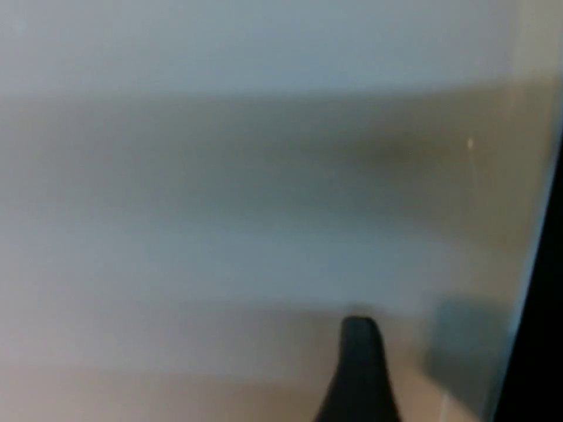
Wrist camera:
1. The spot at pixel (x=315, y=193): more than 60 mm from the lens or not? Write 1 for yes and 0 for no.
1
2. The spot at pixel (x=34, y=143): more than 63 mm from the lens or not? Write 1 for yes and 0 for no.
1
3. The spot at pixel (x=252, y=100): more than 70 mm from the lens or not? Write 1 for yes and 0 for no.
1
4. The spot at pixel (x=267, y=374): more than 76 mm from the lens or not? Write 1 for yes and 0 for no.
1
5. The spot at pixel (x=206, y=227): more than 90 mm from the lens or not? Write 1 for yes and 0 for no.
1
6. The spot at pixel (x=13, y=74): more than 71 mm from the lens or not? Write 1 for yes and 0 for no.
1
